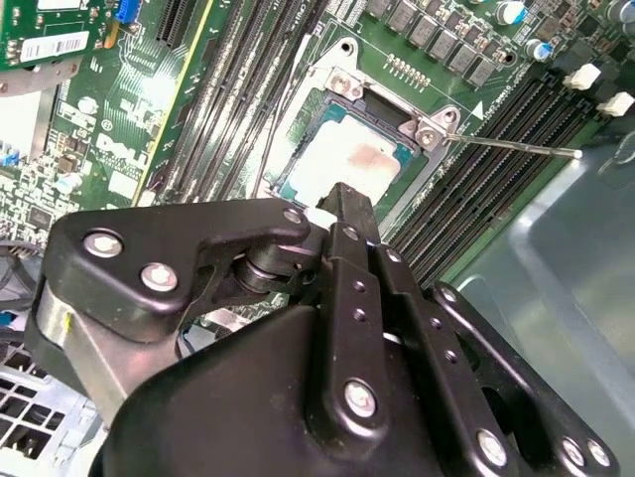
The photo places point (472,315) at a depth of 0.119m.
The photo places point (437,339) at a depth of 0.091m.
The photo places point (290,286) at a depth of 0.118m.
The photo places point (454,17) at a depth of 0.160m.
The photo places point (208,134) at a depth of 0.187m.
